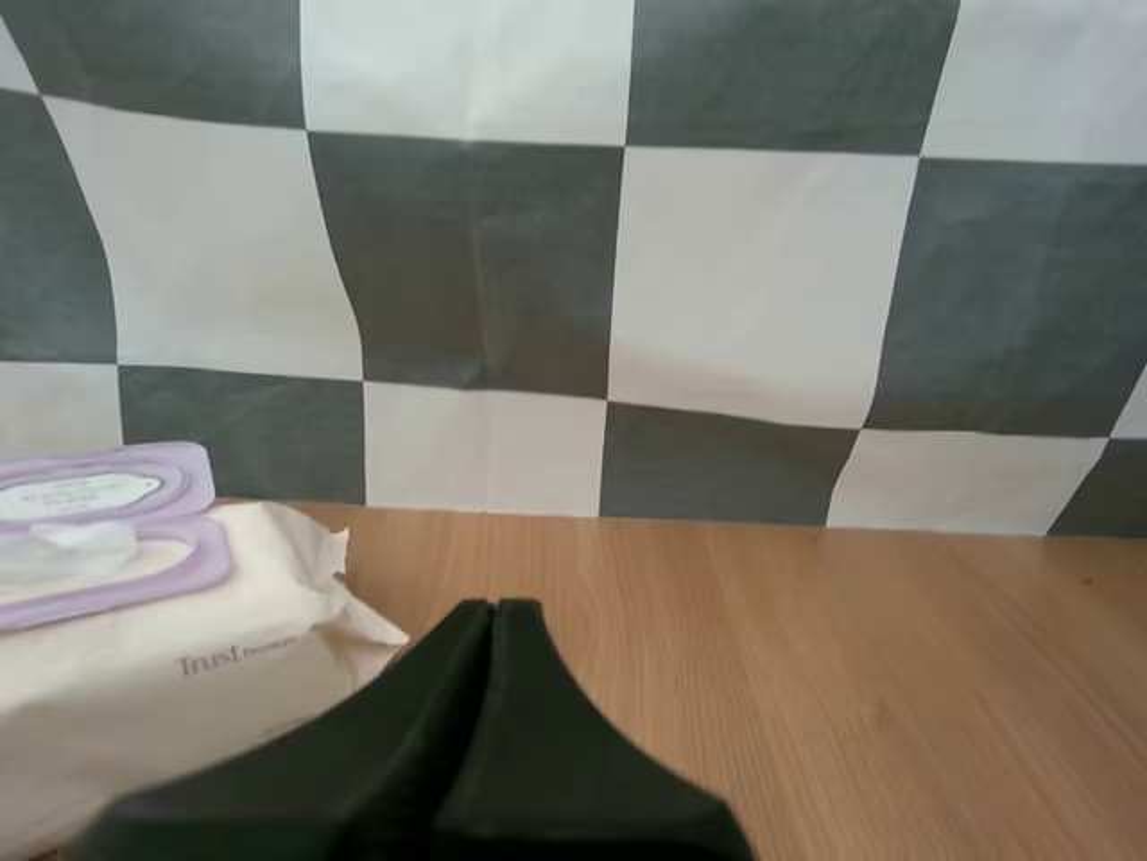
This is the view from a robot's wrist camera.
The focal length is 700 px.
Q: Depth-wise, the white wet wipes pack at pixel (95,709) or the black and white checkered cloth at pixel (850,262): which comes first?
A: Should be the white wet wipes pack.
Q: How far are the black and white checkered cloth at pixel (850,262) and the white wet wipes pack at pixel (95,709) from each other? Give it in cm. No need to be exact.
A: approx 40 cm
